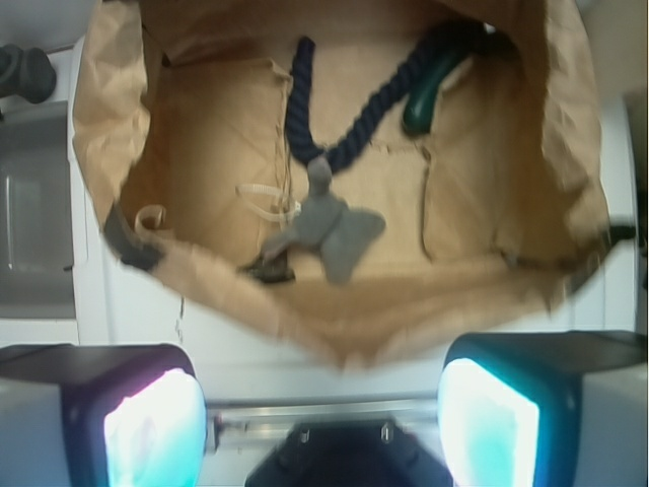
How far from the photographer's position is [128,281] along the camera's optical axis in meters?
0.26

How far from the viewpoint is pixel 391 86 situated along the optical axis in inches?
9.48

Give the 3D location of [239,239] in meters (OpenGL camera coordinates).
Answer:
(-0.051, 0.006, -0.249)

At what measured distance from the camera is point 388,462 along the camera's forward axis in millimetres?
230

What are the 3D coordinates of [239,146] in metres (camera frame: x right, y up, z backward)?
(-0.051, 0.076, -0.249)

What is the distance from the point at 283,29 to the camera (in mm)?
238

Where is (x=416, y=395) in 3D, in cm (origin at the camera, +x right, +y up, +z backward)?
(8.4, -11.4, -25.6)

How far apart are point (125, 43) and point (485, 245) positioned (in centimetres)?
25.6

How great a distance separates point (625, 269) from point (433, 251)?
0.17m

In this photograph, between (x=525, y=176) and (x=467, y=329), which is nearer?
(x=467, y=329)

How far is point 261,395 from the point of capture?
0.26 m

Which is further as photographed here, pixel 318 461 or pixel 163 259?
pixel 318 461

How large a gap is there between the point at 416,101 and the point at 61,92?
11.53 inches

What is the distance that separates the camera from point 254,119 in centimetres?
24.5

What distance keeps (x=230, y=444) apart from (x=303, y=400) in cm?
7.0

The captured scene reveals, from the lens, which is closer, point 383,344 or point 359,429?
point 383,344

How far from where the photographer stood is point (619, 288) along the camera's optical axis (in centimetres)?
25.1

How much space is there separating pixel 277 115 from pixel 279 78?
0.082ft

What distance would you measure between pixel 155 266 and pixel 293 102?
0.16 m

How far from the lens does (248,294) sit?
0.13 m

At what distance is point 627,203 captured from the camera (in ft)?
0.82
